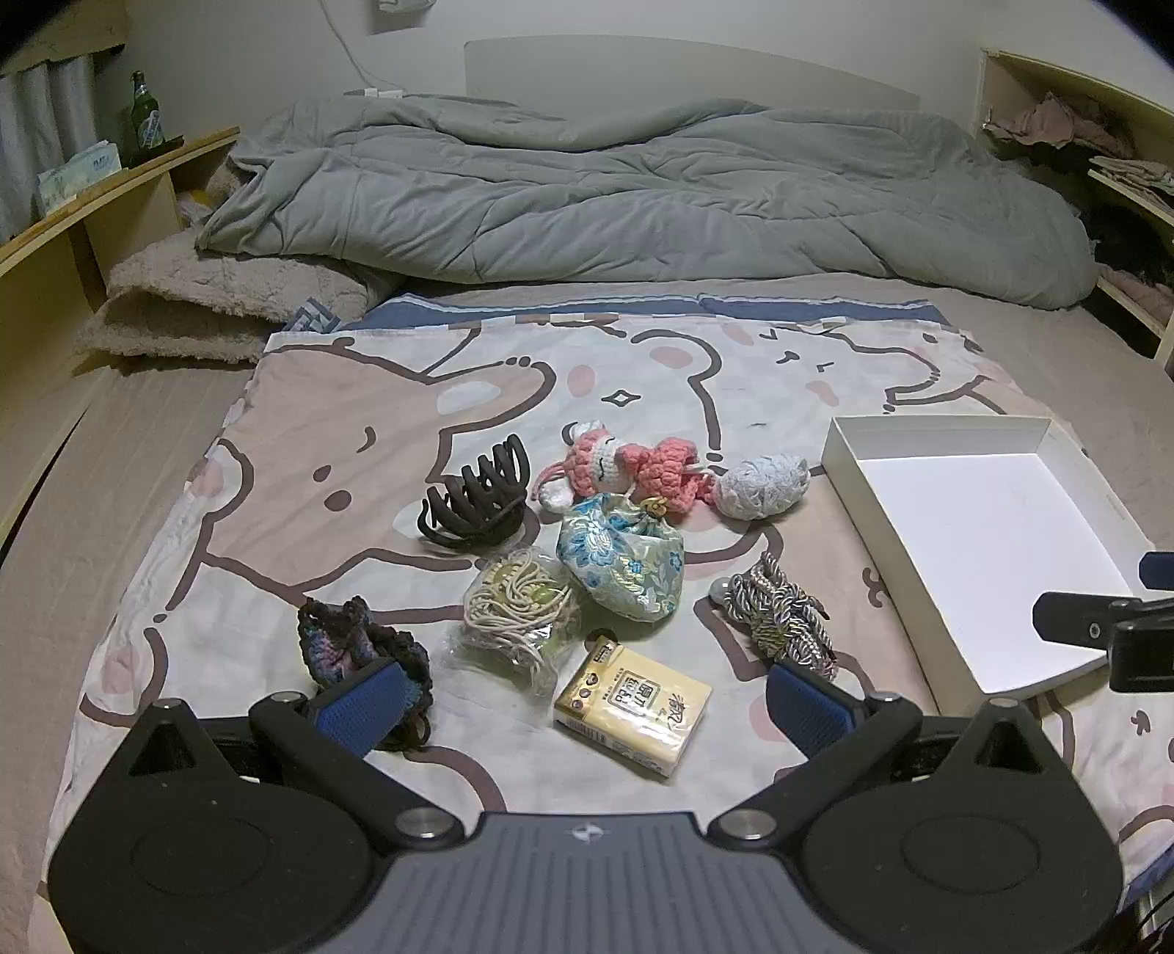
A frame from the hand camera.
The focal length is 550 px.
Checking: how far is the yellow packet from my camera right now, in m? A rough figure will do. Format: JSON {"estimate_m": 0.29}
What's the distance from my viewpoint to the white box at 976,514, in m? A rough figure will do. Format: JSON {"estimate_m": 0.41}
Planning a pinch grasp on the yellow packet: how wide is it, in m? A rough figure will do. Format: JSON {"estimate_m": 0.07}
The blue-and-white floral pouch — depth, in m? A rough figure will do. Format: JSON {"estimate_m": 0.33}
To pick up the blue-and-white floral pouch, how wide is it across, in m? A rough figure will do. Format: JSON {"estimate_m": 0.09}
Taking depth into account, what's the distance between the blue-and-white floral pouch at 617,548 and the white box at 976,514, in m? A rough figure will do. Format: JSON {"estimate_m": 0.35}
